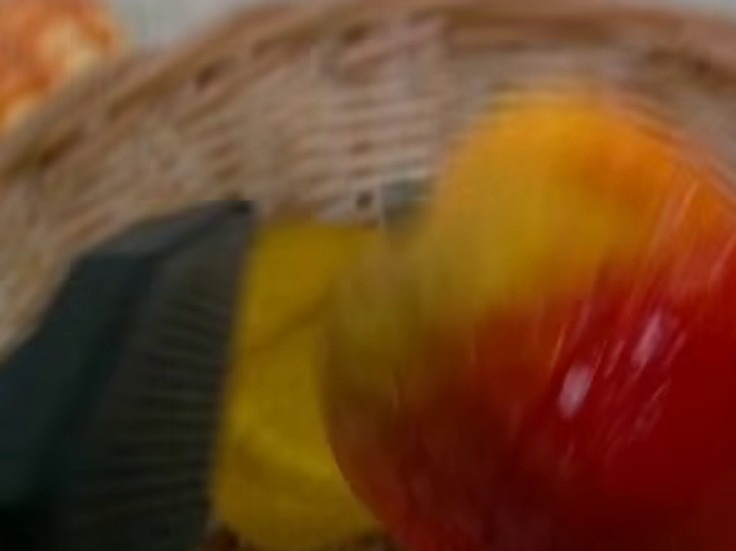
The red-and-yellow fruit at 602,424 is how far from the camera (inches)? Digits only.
3.8
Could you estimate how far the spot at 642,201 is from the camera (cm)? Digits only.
10.0
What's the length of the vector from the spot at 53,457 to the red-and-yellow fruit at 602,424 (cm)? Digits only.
5.3
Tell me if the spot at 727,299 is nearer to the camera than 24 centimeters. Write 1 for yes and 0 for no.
1
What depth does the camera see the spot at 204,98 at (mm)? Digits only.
203
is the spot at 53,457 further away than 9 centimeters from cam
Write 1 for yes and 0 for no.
0
